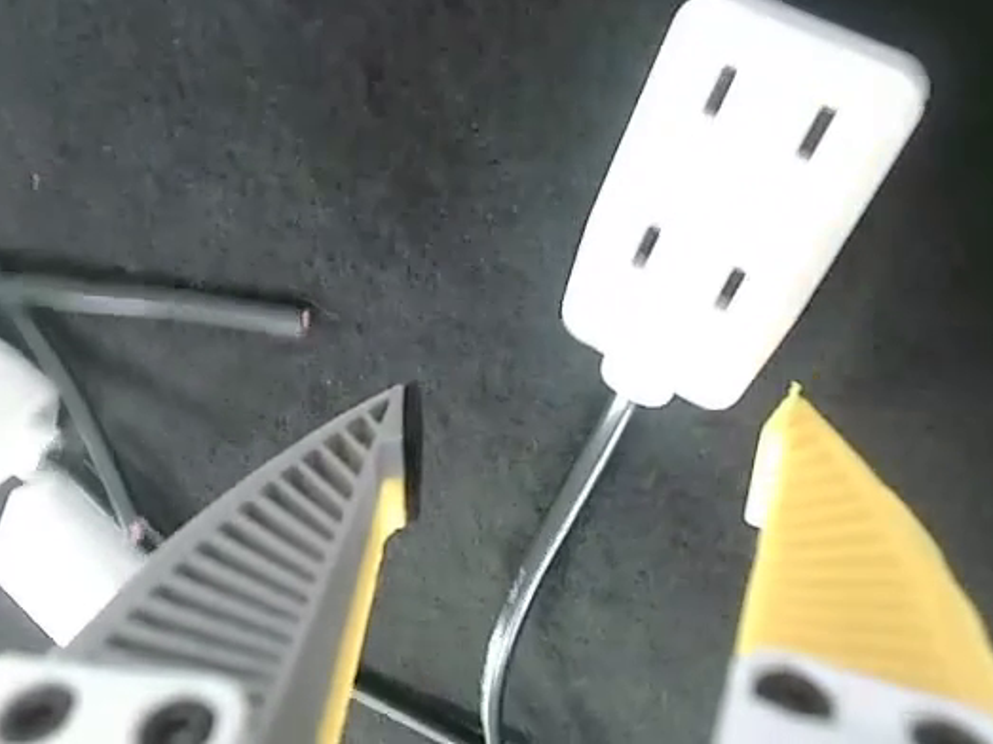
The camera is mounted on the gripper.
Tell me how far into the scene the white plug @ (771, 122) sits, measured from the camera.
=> 11.4 centimetres
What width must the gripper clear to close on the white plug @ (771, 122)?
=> 3.3 centimetres
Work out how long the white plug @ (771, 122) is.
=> 6.2 centimetres
